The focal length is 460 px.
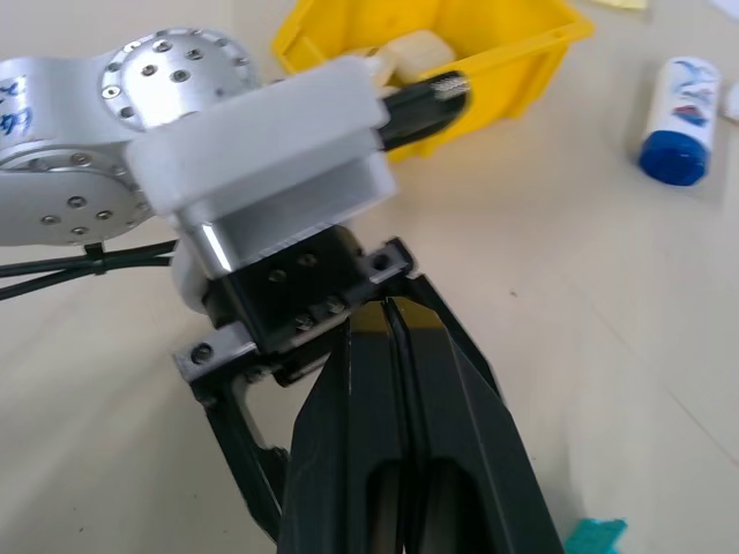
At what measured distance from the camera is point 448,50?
37.5 centimetres

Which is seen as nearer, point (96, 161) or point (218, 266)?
point (218, 266)

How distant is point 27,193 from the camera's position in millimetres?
145

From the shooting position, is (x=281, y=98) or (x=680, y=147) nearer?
(x=281, y=98)

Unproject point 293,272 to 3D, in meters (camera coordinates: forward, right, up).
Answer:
(0.123, -0.019, 0.001)

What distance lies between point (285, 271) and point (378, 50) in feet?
0.926

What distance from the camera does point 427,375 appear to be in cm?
6.6

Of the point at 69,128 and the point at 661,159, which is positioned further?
the point at 661,159

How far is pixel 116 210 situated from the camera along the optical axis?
0.542ft

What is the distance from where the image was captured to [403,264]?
12.9 centimetres

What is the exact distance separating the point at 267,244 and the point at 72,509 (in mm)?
202

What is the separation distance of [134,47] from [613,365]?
0.304 meters

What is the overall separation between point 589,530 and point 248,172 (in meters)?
0.245

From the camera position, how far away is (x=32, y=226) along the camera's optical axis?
0.157 m

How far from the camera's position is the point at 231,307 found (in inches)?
5.08

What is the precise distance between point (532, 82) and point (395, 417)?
34.8 centimetres

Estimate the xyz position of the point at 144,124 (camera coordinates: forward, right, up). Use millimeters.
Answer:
(148, -71, 50)

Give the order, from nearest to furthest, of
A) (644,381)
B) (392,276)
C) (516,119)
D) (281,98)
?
(281,98)
(392,276)
(644,381)
(516,119)

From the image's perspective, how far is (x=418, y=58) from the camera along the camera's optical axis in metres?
0.362

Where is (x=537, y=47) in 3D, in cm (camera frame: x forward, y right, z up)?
(29.8, 11.4, 15.1)

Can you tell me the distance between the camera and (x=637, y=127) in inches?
15.59

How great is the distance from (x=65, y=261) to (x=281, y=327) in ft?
0.412

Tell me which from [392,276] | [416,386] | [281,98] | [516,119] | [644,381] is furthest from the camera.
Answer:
[516,119]
